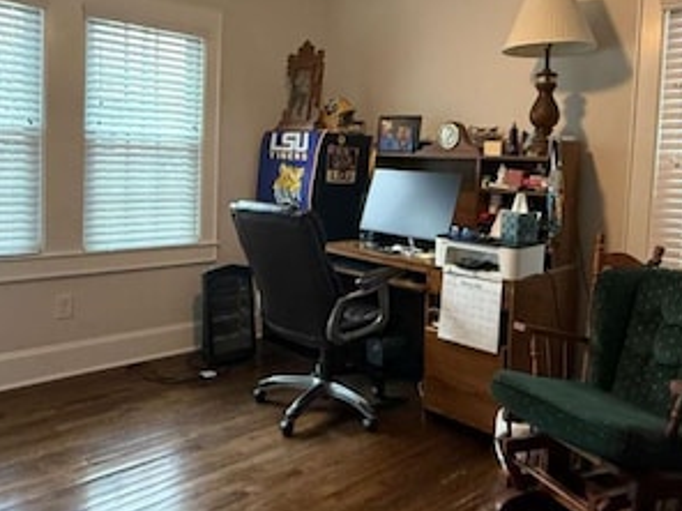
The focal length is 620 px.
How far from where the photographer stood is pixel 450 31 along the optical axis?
362 centimetres

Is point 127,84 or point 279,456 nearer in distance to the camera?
point 279,456

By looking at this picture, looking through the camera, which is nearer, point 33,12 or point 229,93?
point 33,12

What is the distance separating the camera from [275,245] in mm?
2805

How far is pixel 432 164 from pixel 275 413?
1725mm

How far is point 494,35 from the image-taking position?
340 cm

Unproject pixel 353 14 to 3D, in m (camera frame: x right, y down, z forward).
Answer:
(0.09, -1.72, 4.22)

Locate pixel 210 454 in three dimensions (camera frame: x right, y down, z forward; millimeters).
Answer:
(-555, 835, 2738)

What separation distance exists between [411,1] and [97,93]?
2.00 meters

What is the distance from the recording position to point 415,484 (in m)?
2.56

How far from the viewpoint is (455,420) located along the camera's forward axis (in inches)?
120

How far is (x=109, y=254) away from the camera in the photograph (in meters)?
3.63

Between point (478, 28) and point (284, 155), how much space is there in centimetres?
145

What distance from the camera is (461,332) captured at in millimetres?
2885

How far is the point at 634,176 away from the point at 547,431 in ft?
4.78

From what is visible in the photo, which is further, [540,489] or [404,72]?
[404,72]

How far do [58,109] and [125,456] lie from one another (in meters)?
1.86

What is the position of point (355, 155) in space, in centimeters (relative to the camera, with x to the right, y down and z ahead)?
(10, -68, 401)

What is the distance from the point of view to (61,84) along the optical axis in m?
3.28

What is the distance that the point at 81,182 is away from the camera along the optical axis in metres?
3.47

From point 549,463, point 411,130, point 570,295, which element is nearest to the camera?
point 549,463

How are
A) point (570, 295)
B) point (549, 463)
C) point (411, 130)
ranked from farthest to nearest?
point (411, 130), point (570, 295), point (549, 463)

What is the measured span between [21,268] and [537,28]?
9.52ft
